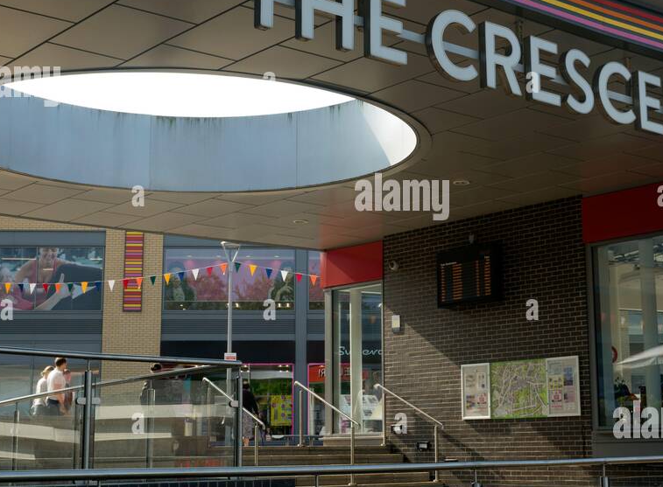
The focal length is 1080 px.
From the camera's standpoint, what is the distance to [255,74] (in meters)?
9.56

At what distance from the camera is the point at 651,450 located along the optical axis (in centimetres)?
1289

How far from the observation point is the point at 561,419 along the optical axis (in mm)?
14025

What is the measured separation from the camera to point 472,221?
15.6 m

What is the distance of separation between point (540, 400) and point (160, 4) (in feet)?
27.7

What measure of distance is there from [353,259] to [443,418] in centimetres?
341

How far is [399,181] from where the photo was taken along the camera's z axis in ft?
44.7

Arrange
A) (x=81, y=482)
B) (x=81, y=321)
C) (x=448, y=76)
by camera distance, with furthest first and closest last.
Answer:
(x=81, y=321)
(x=448, y=76)
(x=81, y=482)

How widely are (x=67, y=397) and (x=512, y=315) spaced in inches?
310

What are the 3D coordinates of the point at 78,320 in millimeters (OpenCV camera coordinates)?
(-7880, 2406, 34413)

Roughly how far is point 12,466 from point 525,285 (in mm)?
7997

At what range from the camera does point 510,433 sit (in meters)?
14.7

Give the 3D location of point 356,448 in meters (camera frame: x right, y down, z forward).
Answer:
(0.37, 3.05, 16.06)

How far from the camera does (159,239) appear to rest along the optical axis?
3534 centimetres

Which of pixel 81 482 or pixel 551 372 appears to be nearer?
pixel 81 482

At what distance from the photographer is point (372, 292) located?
18.0m

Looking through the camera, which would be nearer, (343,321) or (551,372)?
(551,372)

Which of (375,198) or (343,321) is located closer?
(375,198)

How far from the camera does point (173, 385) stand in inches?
365

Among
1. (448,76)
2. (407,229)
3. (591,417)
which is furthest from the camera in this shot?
(407,229)

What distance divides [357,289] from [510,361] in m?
4.07

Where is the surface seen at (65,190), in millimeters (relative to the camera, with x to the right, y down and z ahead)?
(-3189, -642, 13241)

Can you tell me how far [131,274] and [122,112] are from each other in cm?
2176
